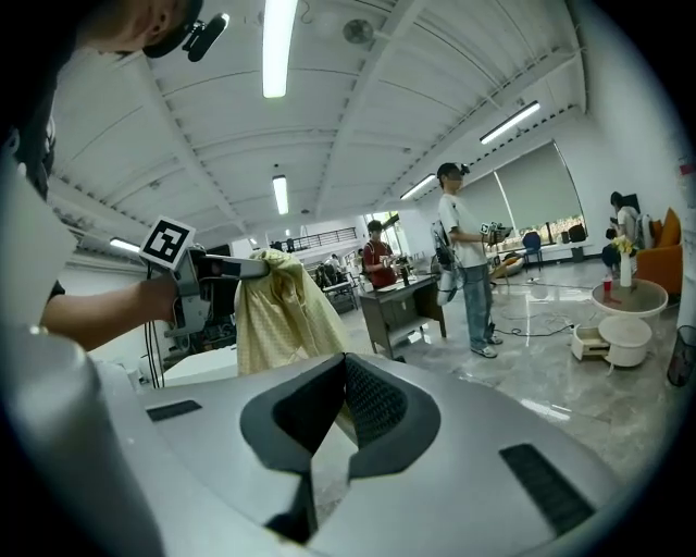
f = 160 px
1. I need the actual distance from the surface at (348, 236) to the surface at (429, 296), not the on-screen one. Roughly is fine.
around 3.6 meters
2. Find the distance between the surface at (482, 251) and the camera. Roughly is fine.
around 1.1 meters
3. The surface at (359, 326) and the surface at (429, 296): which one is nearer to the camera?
the surface at (429, 296)
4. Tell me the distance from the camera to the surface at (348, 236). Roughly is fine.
around 4.9 meters
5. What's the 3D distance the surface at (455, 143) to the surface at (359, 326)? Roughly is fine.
around 3.7 meters
